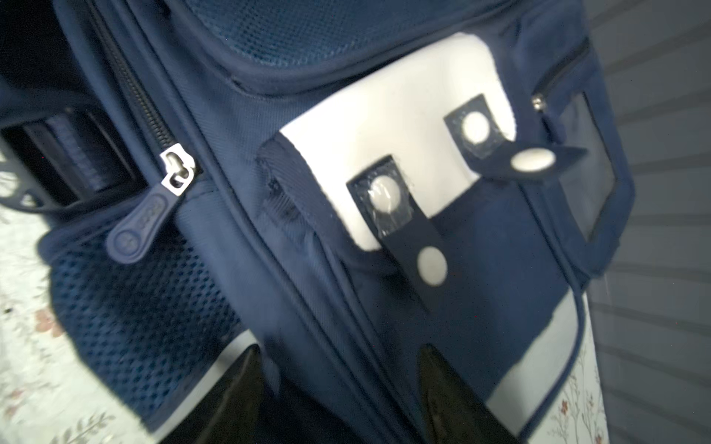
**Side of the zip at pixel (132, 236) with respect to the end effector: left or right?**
left

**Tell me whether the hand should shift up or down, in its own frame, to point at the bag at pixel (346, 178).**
up

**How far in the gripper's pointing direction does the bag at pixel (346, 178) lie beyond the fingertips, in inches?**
1.2 in

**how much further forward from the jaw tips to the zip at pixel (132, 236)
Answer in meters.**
0.017 m

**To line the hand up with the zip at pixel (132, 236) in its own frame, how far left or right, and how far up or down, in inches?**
left by 3.0 in and up by 1.6 in

